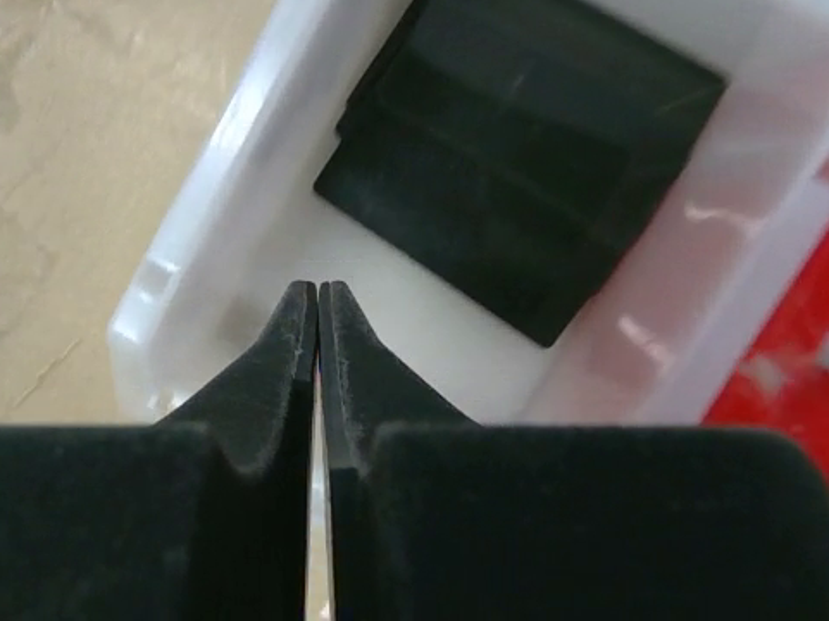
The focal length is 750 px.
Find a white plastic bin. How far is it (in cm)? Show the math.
Location: (821, 42)
Edge pixels: (248, 63), (757, 326)
Apparent span = √((757 - 248)² + (326 - 63)²) = 573 px
Physical span ≈ 11.7 cm
Distance from the camera = focal length × physical span / apparent span = 750 × 11.7 / 573 = 15.3 cm
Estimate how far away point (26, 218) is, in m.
0.25
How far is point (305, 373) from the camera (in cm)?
9.7
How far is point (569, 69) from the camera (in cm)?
21.3
